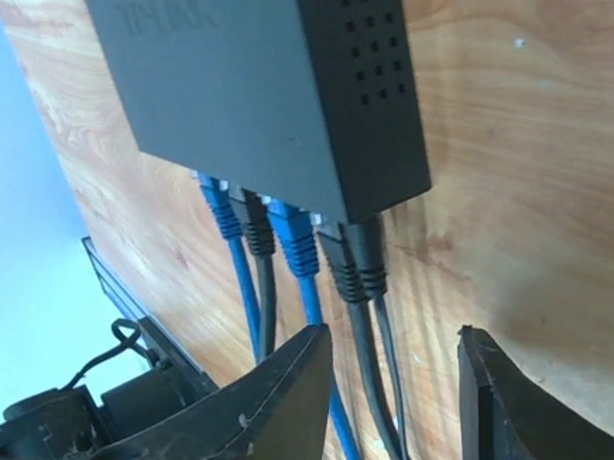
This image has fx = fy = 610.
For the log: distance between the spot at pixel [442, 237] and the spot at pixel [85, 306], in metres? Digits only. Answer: 0.717
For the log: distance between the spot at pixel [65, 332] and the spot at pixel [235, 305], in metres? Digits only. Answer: 0.526
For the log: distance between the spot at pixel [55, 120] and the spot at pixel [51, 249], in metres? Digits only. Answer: 0.209
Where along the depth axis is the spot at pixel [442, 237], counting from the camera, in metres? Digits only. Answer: 0.149
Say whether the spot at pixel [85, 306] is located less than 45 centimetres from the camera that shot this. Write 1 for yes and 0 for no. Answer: 0
